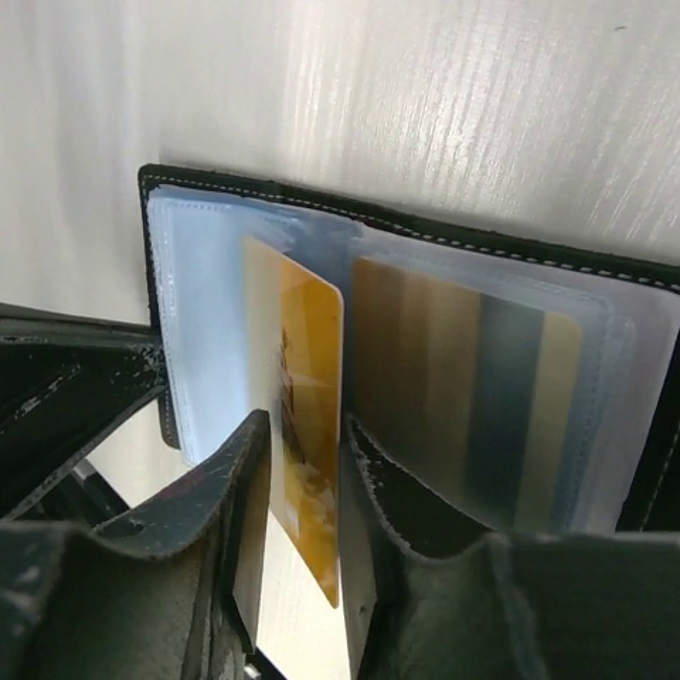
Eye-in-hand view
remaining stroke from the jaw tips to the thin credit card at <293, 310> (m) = 0.005
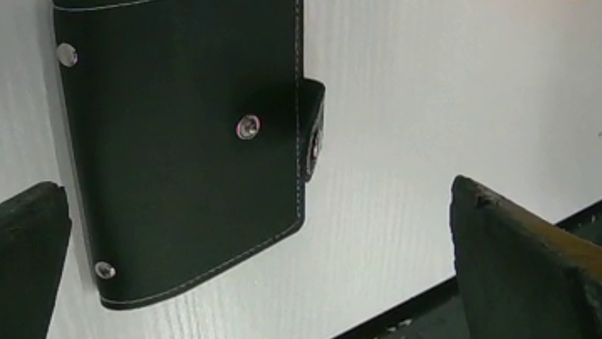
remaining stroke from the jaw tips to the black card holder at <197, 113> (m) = 0.048
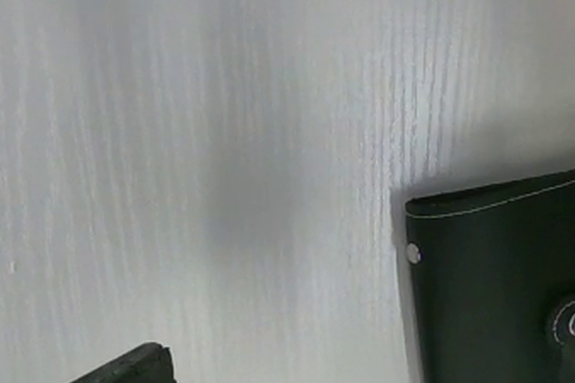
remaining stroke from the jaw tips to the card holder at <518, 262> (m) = 0.063
